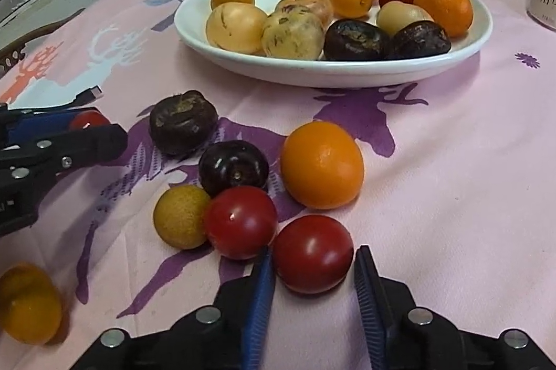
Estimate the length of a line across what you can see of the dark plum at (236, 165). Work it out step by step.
Actual size ≈ 3.1 cm
Endpoints: (198, 172), (267, 160)
Apparent size = √((267 - 198)² + (172 - 160)²) = 70 px
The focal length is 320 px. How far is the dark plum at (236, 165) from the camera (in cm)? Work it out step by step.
Distance = focal length × actual size / apparent size = 320 × 3.1 / 70 = 14.2 cm
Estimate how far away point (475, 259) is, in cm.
12.7
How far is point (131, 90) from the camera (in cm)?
21.3
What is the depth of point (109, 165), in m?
0.168
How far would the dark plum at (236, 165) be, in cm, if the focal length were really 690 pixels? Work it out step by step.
Distance = focal length × actual size / apparent size = 690 × 3.1 / 70 = 30.6 cm
